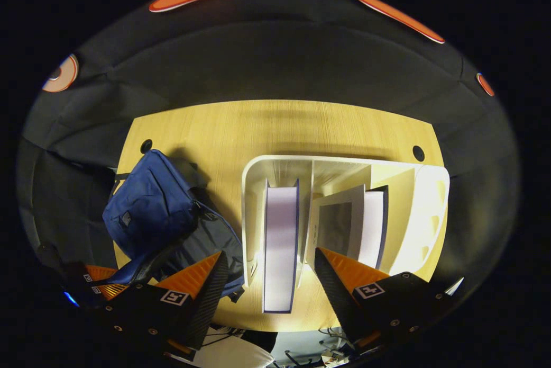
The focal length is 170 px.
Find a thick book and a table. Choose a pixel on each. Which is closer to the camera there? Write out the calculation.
Thick book: pixel (279, 236), depth ~ 14.7 cm
Table: pixel (267, 125), depth ~ 40.7 cm
Comparison: 14.7 < 40.7
Answer: thick book
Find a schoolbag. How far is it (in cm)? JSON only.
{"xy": [151, 204], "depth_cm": 30.8}
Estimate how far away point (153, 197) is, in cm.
30.9
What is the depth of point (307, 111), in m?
0.40
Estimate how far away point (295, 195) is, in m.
0.15
